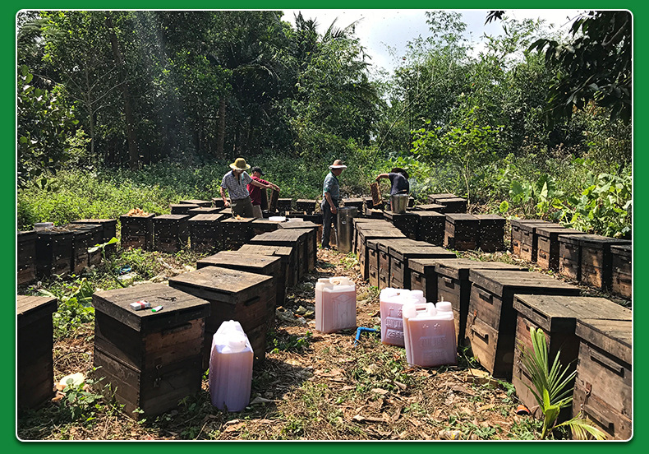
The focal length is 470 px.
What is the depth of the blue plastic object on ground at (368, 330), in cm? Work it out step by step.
Edges: (354, 343), (379, 329)
Physical size ≈ 31.0 cm
Size in the image = √((379 − 354)² + (343 − 329)²) = 29 px
Depth = focal length × physical size ÷ size in the image = 470 × 31.0 ÷ 29 = 502.4 cm
